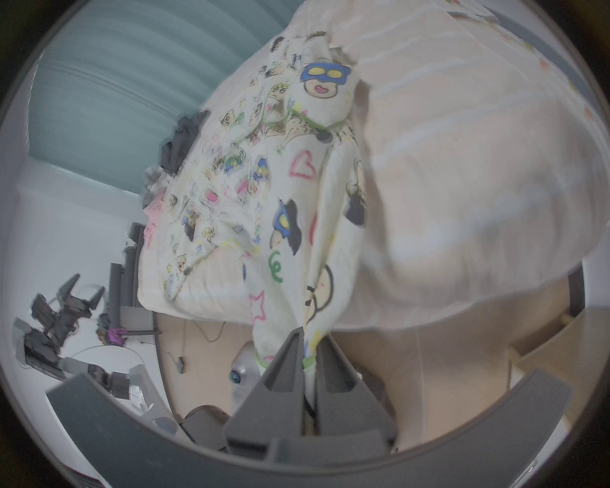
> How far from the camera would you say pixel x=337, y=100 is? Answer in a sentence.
Pixel x=337, y=100 lies at roughly 0.099 m from the camera.
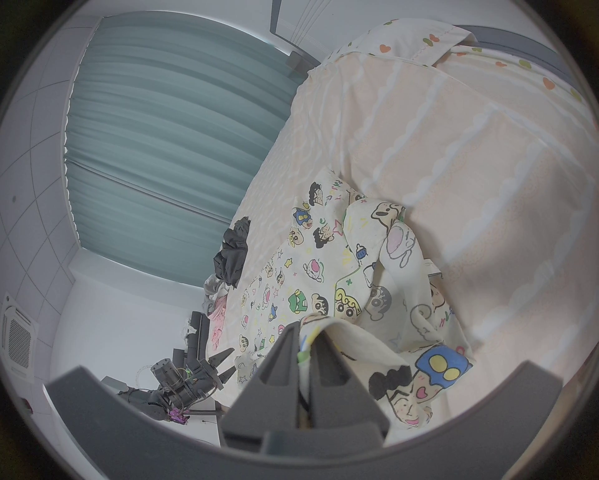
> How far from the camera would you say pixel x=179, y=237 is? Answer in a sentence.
Pixel x=179, y=237 lies at roughly 1.773 m from the camera.
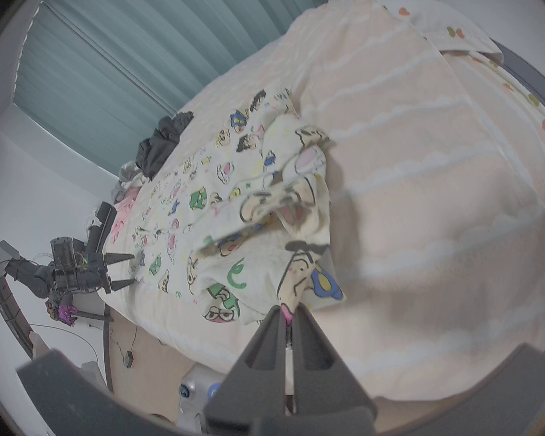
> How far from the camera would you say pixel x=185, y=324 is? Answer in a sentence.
Pixel x=185, y=324 lies at roughly 0.209 m from the camera.
